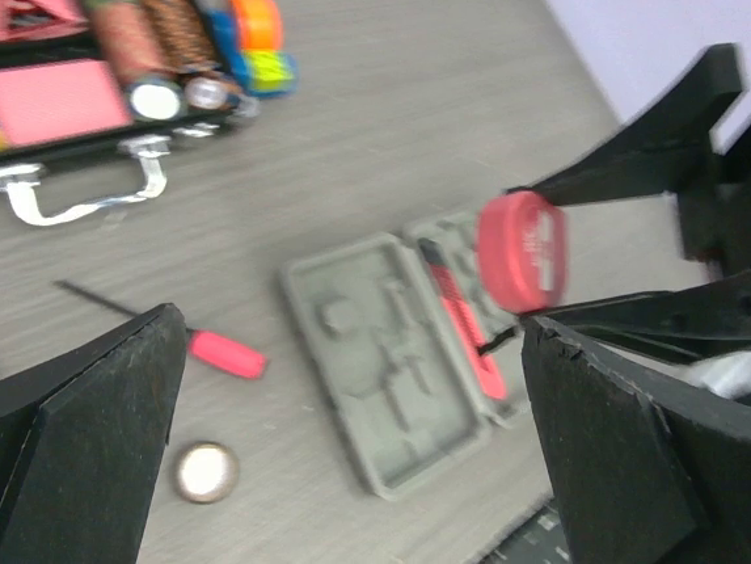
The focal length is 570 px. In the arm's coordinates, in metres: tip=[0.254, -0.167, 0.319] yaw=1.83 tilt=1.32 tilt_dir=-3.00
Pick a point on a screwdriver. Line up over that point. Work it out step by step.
Screwdriver: pixel (211, 348)
Spot straight below the gripper: (177, 438)
Offset right in the picture: about 0.014 m
Offset up in the picture: about 0.063 m
Picture right, in the arm's axes = (cos(yaw), sin(yaw)) = (cos(1.83), sin(1.83)) = (-0.256, 0.967)
Picture up, in the arm's axes = (-sin(yaw), cos(yaw)) = (-0.967, -0.256)
Move = offset right * picture right + offset up * picture up = 0.014 * (-0.256, 0.967) + 0.063 * (-0.967, -0.256) = (-0.065, -0.003) m
Goal = tip + move = (0.254, -0.167) + (-0.065, -0.003) = (0.189, -0.170) m
Distance to move = sqrt((-0.065)^2 + (-0.003)^2) = 0.065 m
Lined up before the move (within 0.02 m)? 0.065 >= 0.02, so no
